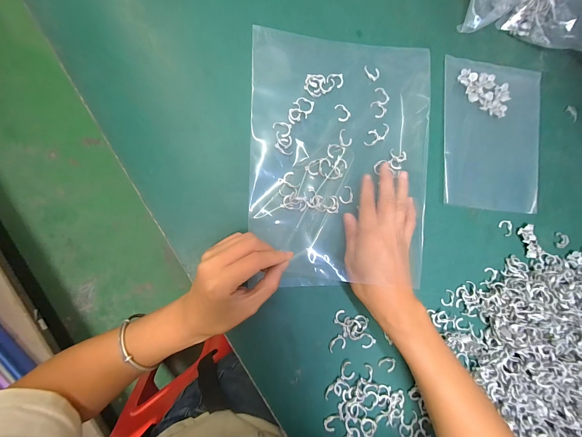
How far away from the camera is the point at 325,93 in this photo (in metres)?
0.310

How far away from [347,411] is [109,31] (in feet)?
1.616

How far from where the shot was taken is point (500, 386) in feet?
1.044

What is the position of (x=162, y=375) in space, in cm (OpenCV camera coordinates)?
(-45.1, 55.3, 89.7)

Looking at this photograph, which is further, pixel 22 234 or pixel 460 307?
pixel 22 234

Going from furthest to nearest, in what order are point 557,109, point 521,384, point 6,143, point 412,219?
point 6,143 > point 557,109 > point 521,384 > point 412,219

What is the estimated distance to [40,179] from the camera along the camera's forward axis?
2.864ft

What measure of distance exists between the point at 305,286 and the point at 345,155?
0.542 feet

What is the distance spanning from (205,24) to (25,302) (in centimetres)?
87.6

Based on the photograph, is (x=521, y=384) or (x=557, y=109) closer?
(x=521, y=384)

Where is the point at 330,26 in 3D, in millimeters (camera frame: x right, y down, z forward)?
(49, -239, 319)

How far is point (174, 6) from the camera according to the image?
11.38 inches

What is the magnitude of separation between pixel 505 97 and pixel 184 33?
421 millimetres

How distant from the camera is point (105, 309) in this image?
902mm

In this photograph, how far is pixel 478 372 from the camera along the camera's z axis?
0.324 m

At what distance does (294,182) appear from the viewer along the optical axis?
0.298 meters

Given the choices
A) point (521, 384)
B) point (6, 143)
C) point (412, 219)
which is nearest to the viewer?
point (412, 219)

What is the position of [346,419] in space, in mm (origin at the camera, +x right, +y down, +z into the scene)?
(64, 230, 292)

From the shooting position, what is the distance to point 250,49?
0.295 metres

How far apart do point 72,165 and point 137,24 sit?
85.4 centimetres

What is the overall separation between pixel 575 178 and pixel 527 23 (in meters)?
0.231

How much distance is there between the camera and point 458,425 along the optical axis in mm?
231

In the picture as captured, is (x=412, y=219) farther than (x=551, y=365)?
No
